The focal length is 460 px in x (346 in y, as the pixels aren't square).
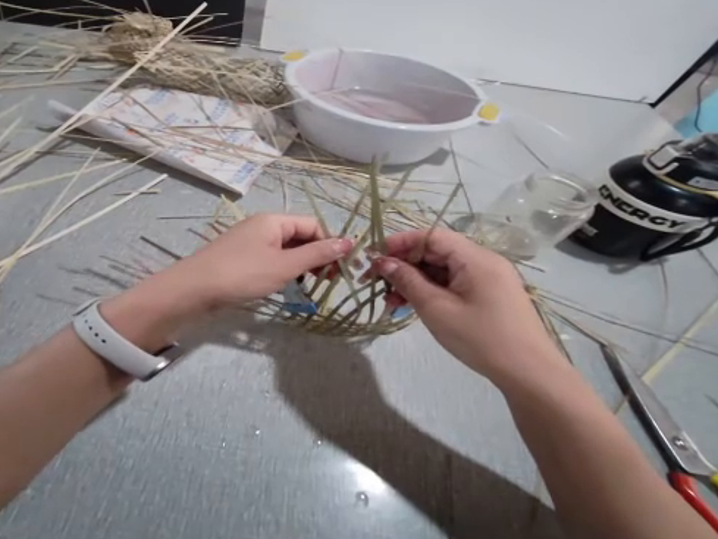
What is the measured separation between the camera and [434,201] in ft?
1.98

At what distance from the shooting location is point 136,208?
0.47m

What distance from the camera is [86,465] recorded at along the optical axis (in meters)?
0.32

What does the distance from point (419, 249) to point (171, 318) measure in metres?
0.16

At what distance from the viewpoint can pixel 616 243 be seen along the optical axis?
23.76 inches

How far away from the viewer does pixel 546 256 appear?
58.3cm

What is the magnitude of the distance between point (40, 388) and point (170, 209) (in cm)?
30.3

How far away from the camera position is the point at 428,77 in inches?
25.59

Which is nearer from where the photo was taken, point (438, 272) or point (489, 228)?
point (438, 272)

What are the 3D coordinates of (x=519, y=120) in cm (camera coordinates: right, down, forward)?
(29.8, -37.2, 87.7)

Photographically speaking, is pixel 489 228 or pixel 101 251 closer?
pixel 101 251

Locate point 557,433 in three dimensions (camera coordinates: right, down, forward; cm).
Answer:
(9.6, 10.5, 27.9)

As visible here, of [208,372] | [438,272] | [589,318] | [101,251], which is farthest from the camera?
[589,318]

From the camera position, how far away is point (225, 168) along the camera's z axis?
53.3cm

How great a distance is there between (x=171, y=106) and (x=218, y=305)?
0.52 metres

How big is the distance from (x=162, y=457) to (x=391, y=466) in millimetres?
162

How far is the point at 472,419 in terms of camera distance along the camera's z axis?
16.71 inches

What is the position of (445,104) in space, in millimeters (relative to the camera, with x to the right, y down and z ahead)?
(132, -337, 696)

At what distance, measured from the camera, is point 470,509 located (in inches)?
14.93

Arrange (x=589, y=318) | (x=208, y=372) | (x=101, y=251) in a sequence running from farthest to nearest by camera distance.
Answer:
(x=589, y=318) > (x=101, y=251) > (x=208, y=372)

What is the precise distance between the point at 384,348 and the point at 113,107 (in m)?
0.54

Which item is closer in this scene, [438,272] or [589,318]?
[438,272]

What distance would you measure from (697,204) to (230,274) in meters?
0.50
